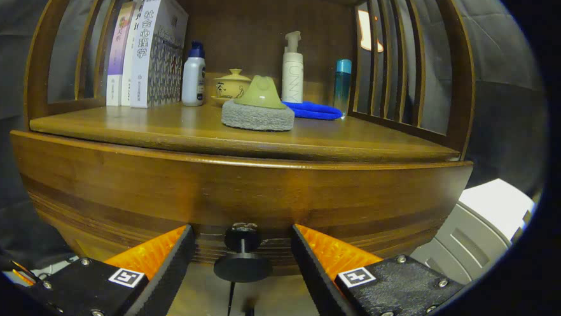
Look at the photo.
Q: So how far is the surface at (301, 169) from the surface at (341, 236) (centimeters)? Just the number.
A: 8.8
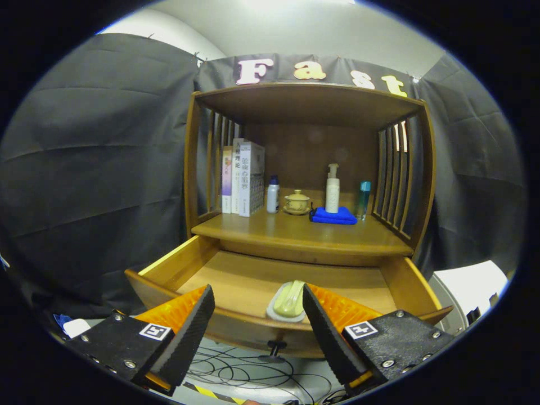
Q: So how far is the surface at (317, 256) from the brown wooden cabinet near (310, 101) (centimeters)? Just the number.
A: 45.3
